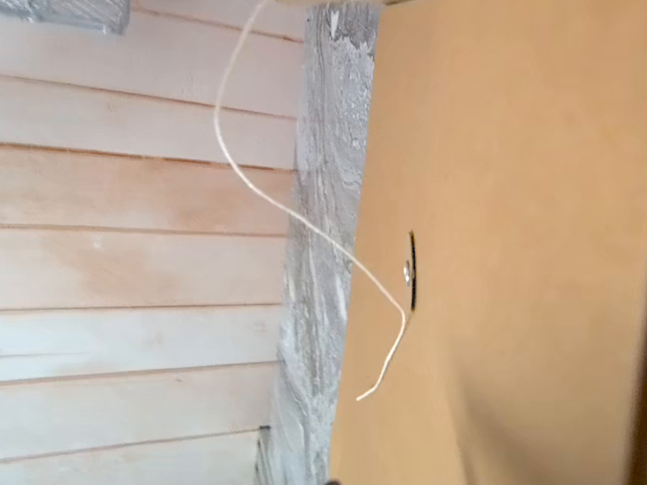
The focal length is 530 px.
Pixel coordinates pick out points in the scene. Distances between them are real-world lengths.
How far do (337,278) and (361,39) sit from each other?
0.142 metres

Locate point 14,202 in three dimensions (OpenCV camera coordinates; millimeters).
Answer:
(-250, -34, 521)

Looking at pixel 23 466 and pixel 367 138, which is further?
pixel 23 466

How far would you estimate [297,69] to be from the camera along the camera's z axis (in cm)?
51.2

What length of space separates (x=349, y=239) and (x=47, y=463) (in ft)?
1.425

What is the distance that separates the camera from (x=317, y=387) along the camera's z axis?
15.27 inches

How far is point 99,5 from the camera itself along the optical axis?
387mm

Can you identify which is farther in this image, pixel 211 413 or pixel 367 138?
pixel 211 413

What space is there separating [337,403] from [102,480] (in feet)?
1.240

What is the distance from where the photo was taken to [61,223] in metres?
0.532

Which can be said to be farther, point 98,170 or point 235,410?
point 235,410

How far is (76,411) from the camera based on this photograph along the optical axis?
1.938ft

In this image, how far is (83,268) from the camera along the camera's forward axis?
547mm

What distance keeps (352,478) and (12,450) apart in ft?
1.405

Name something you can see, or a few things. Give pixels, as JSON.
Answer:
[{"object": "button", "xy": [411, 274]}]

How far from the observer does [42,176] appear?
51.7 centimetres

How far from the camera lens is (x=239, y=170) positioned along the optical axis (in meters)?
0.536

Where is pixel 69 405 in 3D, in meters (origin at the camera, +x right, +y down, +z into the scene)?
(-0.230, 0.143, 0.587)
